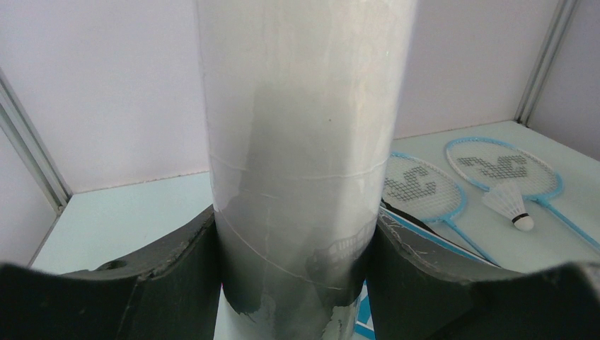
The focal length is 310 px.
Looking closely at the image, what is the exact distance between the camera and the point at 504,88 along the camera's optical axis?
814 millimetres

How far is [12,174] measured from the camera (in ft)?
1.72

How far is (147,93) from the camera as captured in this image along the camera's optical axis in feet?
1.91

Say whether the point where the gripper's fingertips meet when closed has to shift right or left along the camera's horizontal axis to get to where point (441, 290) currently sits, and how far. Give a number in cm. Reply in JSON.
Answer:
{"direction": "right", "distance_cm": 3.3}

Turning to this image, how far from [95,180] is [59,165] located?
0.222 ft

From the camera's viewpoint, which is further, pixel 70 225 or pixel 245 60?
pixel 70 225

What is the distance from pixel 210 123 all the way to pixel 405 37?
0.06 metres

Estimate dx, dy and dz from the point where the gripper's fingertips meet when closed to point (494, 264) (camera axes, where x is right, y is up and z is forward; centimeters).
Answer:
(28.3, -11.9, 29.0)

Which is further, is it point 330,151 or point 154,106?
point 154,106

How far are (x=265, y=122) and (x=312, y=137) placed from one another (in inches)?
0.47

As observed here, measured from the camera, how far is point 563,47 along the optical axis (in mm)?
752

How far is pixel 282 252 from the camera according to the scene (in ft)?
0.30

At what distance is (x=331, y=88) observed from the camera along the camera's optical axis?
0.232 ft

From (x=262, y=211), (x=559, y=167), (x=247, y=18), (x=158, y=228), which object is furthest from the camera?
(x=559, y=167)

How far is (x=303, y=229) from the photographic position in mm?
88

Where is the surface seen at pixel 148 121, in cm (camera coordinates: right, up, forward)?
(-30.9, 9.9, 60.9)

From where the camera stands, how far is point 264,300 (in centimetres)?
10.3

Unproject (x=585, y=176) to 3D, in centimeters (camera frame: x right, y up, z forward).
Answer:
(57.6, -1.2, 61.3)

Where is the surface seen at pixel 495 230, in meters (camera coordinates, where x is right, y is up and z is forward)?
(0.317, -0.098, 0.495)

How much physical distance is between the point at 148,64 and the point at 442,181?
0.61 m

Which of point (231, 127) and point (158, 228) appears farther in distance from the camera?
point (158, 228)

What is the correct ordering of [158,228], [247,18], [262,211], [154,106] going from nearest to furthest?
[247,18] → [262,211] → [158,228] → [154,106]

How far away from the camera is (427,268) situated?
0.07m

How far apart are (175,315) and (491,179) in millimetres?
675

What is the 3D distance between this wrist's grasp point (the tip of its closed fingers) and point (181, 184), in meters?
0.55

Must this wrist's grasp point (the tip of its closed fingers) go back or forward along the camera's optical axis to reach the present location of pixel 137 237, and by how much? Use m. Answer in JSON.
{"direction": "forward", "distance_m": 0.365}

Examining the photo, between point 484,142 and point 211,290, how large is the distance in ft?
2.63
